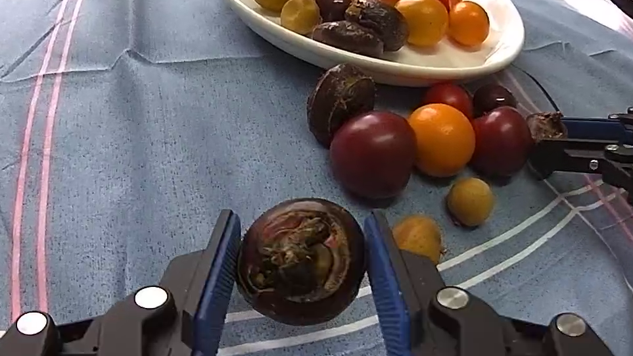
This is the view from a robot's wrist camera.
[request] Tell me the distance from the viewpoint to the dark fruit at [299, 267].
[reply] About 10.0 cm.
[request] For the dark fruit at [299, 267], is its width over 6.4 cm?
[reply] no
